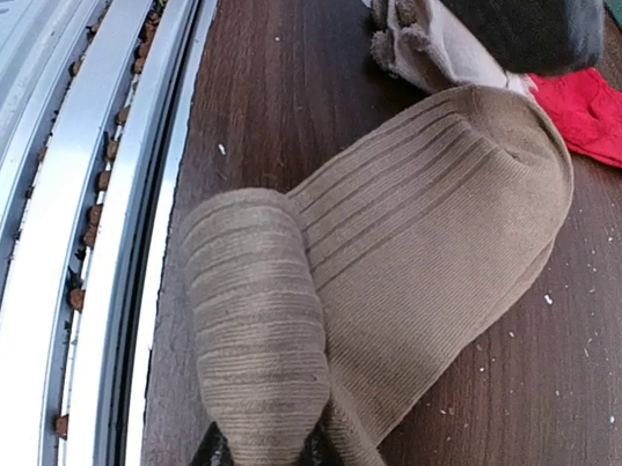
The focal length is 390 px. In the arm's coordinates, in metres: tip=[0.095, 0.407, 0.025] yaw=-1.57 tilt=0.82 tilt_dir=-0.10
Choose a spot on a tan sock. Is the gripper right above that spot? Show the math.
Tan sock: at (430, 224)
Spot straight below the gripper: (267, 438)
Gap right in the picture ≈ 0.060 m
Gap up in the picture ≈ 0.065 m
Picture right, in the arm's axes = (cos(yaw), sin(yaw)) = (cos(-1.57), sin(-1.57)) = (0.001, -1.000)
Picture up, in the arm's axes = (-sin(yaw), cos(yaw)) = (1.000, 0.001)
Move = gap right * picture right + gap up * picture up = 0.060 * (0.001, -1.000) + 0.065 * (1.000, 0.001) = (0.065, -0.060) m
New position = tip + move = (0.095, 0.407) + (0.065, -0.060) = (0.160, 0.347) m
Length of the move = sqrt(0.065^2 + (-0.060)^2) = 0.088 m
Lined up (within 0.02 m)? 0.088 >= 0.02, so no
